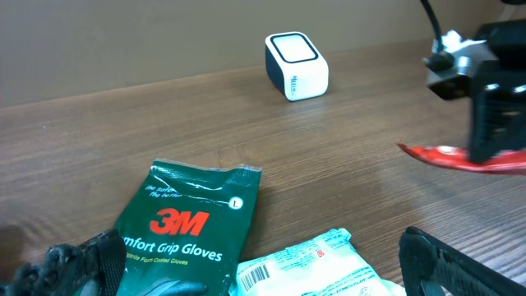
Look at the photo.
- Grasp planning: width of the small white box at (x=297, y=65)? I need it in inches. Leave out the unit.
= 4.4
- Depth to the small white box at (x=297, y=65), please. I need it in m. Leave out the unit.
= 0.462
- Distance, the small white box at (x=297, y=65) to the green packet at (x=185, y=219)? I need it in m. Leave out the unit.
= 0.321
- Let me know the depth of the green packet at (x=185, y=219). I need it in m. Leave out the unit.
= 0.264
